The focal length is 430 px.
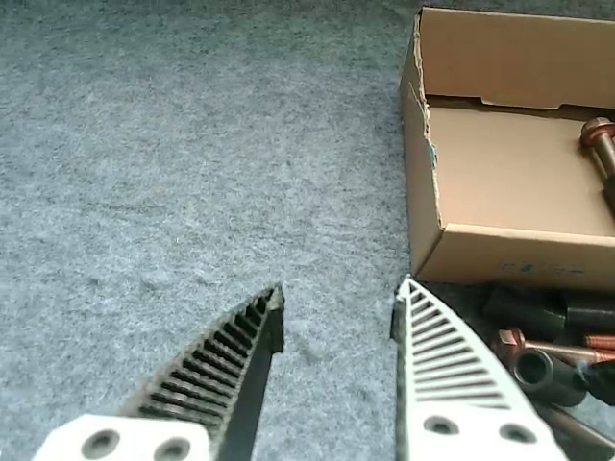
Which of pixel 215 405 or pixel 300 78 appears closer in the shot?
pixel 215 405

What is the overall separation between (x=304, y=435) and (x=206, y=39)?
27.0 centimetres

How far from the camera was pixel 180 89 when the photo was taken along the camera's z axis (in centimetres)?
28.9

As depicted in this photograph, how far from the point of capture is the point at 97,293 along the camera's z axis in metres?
0.213

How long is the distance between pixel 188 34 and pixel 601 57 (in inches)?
10.68

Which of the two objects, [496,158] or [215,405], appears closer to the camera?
[215,405]

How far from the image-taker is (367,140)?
26.9cm

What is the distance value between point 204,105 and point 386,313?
176 millimetres

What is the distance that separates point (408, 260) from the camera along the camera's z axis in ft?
0.743

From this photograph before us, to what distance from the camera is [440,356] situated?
0.314ft

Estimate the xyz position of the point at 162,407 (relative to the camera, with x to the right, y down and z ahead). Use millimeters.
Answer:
(-28, 34, 84)

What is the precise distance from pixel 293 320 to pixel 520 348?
10.1 cm

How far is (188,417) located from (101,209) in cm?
18.5

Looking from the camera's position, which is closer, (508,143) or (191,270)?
(191,270)

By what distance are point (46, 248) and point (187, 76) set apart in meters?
0.144

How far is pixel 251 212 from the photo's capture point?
24.0 centimetres

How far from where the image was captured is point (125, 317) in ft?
0.680

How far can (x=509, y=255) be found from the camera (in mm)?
189

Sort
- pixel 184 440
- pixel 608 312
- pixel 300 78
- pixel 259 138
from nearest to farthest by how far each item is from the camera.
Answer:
pixel 184 440
pixel 608 312
pixel 259 138
pixel 300 78

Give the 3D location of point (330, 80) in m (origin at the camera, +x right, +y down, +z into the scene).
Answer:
(0.016, -0.102, 0.297)

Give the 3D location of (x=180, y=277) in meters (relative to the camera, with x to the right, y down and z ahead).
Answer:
(-0.064, 0.024, 0.219)

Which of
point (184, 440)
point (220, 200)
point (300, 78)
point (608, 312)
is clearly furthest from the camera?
point (300, 78)

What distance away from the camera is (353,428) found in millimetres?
184
